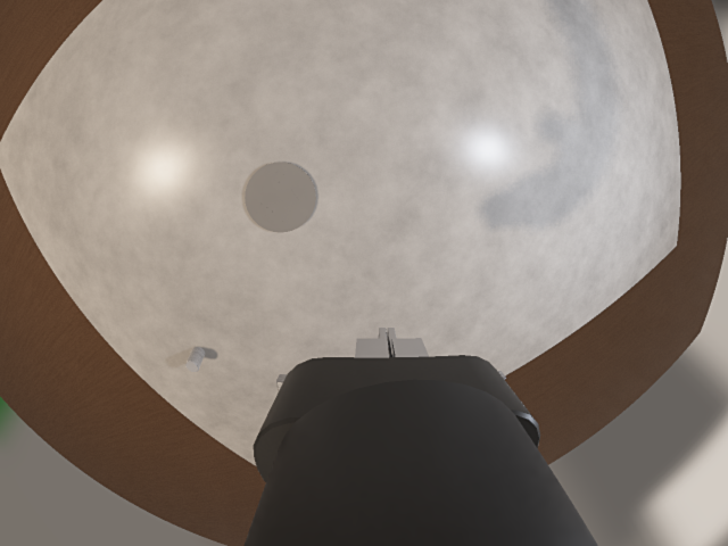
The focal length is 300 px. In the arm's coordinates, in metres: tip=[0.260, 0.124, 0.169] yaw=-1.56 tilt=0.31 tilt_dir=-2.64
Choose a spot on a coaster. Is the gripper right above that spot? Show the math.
Coaster: at (280, 197)
Where the gripper would land: (348, 222)
Offset right in the picture: about -0.081 m
Offset up in the picture: about 0.038 m
Picture right, in the arm's axes = (cos(yaw), sin(yaw)) = (cos(-1.56), sin(-1.56)) = (0.011, -1.000)
Picture up, in the arm's axes = (-sin(yaw), cos(yaw)) = (1.000, 0.011)
Move = offset right * picture right + offset up * picture up = -0.081 * (0.011, -1.000) + 0.038 * (1.000, 0.011) = (0.037, 0.081) m
New position = tip + move = (0.260, 0.124) + (0.037, 0.081) = (0.297, 0.205) m
Length of the move = sqrt(0.037^2 + 0.081^2) = 0.089 m
Lined up (within 0.02 m)? 0.089 >= 0.02, so no
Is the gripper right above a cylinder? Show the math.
Cylinder: at (195, 360)
Where the gripper would land: (348, 222)
Offset right in the picture: about -0.247 m
Offset up in the picture: about -0.185 m
Picture right, in the arm's axes = (cos(yaw), sin(yaw)) = (cos(-1.56), sin(-1.56)) = (0.011, -1.000)
Picture up, in the arm's axes = (-sin(yaw), cos(yaw)) = (1.000, 0.011)
Move = offset right * picture right + offset up * picture up = -0.247 * (0.011, -1.000) + (-0.185) * (1.000, 0.011) = (-0.188, 0.245) m
New position = tip + move = (0.260, 0.124) + (-0.188, 0.245) = (0.072, 0.369) m
Length of the move = sqrt((-0.188)^2 + 0.245^2) = 0.309 m
Lined up (within 0.02 m)? 0.309 >= 0.02, so no
